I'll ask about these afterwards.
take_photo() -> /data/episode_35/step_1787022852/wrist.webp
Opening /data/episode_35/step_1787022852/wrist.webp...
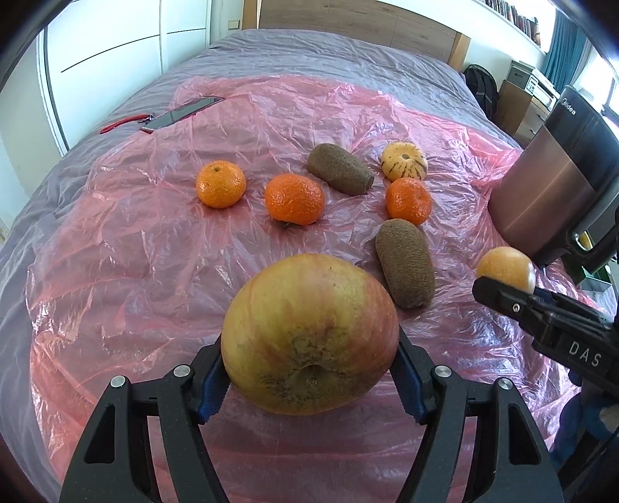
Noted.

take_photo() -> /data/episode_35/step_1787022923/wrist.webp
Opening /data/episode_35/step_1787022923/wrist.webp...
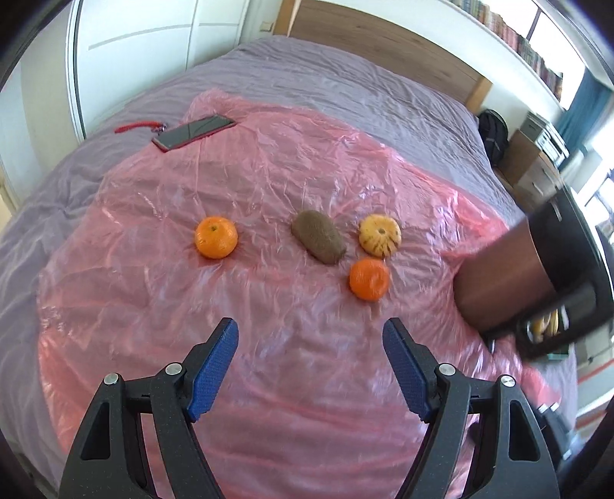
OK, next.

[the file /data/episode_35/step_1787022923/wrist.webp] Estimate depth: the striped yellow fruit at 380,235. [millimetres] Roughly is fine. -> 274mm
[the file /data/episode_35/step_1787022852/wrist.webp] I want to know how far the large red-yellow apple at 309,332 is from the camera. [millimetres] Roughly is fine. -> 65mm
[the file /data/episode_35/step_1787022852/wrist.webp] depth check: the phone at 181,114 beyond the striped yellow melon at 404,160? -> yep
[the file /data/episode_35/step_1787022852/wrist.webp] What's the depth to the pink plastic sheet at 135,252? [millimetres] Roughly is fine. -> 150mm
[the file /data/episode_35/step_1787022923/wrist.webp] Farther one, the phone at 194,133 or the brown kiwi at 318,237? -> the phone
